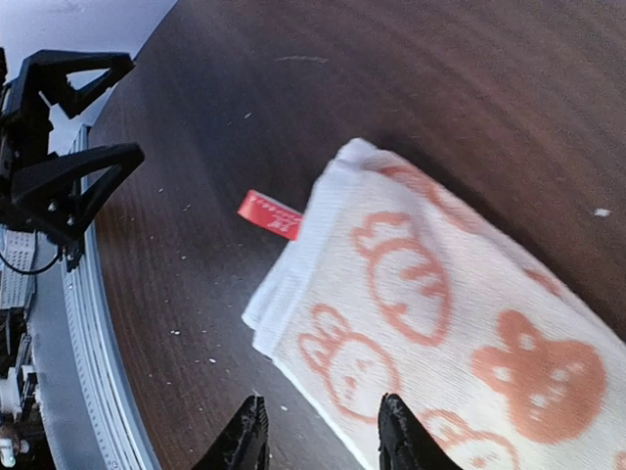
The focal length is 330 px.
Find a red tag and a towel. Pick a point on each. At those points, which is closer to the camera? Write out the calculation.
Red tag: pixel (264, 211), depth ≈ 17.1 cm
Towel: pixel (398, 294), depth ≈ 13.6 cm
Comparison: 13.6 < 17.1
Closer: towel
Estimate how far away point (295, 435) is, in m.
0.185
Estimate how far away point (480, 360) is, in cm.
12.6
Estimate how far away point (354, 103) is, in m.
0.203
